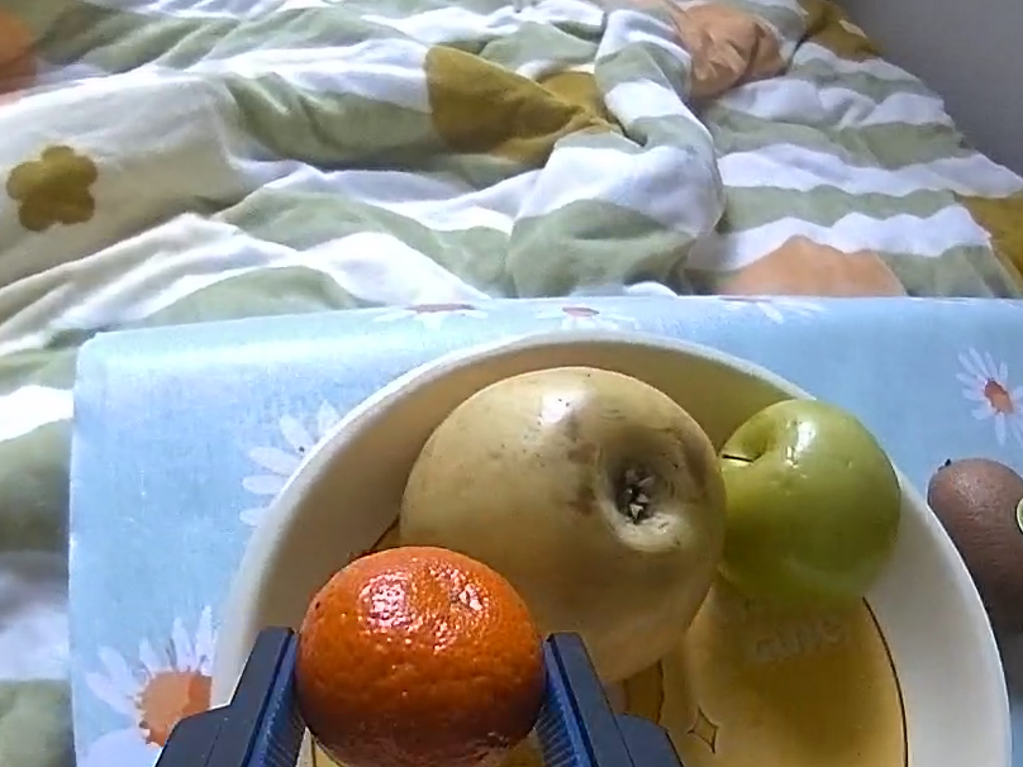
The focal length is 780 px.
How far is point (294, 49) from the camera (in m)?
0.589
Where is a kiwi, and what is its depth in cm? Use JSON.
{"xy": [1000, 527], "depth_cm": 19.6}
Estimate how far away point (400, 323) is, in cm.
25.2
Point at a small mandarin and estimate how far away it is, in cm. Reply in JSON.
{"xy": [417, 670], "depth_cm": 10.0}
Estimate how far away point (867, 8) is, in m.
1.038
